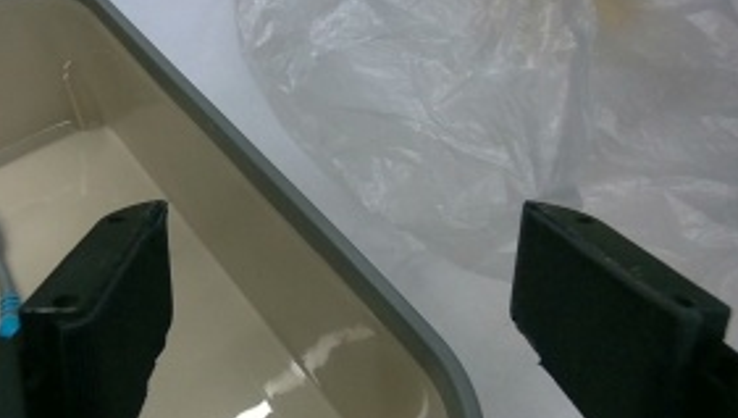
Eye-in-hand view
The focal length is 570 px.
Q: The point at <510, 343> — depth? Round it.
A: 25 cm
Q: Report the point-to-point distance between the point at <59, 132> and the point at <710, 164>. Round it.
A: 34 cm
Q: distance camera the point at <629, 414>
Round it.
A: 8 cm
